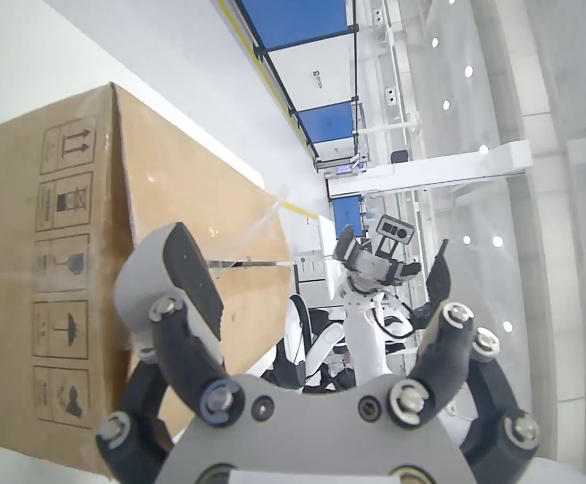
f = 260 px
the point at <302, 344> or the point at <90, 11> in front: The point at <90, 11>.
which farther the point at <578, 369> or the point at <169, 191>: The point at <578, 369>.
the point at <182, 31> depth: 5 feet.
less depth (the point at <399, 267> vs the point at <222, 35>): The point at <399, 267>.
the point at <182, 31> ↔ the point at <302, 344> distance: 8 feet.
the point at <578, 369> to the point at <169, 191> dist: 22 feet.
